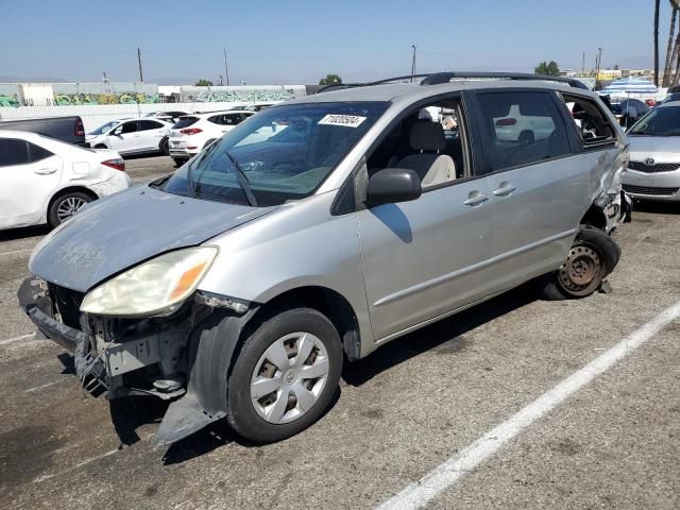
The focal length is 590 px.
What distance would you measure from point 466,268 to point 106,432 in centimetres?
233

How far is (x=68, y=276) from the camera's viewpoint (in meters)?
2.95

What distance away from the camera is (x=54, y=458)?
3018mm

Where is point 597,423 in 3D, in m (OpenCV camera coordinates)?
(1.37, 0.89, 3.15)

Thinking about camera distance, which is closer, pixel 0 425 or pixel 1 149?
pixel 0 425

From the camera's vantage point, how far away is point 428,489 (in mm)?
2668

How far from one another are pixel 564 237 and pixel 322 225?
2.38 meters

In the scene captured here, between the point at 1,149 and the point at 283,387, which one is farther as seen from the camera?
the point at 1,149

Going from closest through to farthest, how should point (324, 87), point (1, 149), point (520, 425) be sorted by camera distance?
point (520, 425) < point (324, 87) < point (1, 149)

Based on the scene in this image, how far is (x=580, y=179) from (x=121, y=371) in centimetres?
358

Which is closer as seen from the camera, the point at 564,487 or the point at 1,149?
the point at 564,487

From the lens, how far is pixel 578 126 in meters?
4.80

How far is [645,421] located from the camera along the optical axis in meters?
3.15

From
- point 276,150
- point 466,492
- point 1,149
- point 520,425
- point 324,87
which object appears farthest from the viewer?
point 1,149

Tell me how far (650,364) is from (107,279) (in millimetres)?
3287

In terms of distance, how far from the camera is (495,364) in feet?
12.7

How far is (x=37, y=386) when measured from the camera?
3.82 meters

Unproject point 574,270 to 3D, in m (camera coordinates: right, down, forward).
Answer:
(1.94, 0.13, 4.92)

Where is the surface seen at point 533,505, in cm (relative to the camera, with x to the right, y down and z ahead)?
(83, 107, 254)

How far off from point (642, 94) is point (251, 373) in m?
27.7

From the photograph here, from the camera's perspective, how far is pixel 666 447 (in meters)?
2.91

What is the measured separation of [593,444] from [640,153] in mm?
6590

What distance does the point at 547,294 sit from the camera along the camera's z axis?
5012 mm
